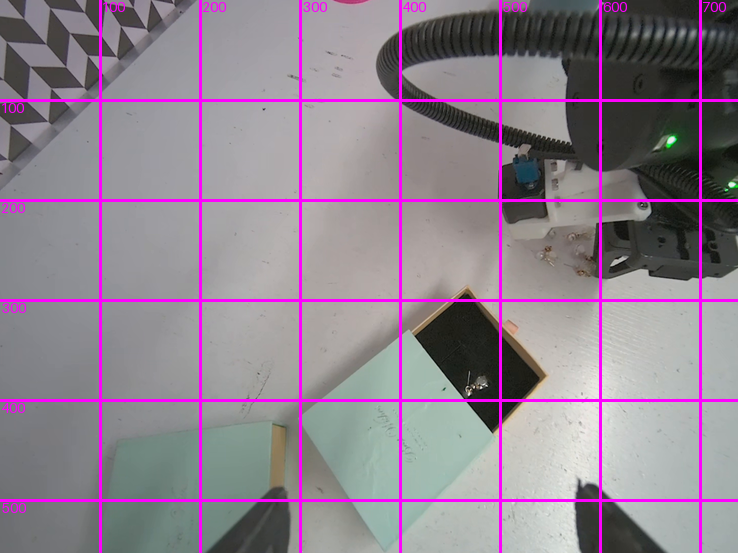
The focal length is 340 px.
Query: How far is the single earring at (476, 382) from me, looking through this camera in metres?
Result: 0.238 m
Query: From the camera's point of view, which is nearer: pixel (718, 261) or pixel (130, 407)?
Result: pixel (718, 261)
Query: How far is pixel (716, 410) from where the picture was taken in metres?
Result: 0.239 m
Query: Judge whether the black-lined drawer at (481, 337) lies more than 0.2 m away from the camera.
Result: yes
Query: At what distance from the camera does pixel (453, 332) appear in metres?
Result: 0.250 m
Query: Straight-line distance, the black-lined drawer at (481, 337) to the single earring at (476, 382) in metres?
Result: 0.031 m
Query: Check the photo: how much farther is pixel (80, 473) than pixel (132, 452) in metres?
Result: 0.033 m
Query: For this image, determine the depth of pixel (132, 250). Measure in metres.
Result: 0.319 m
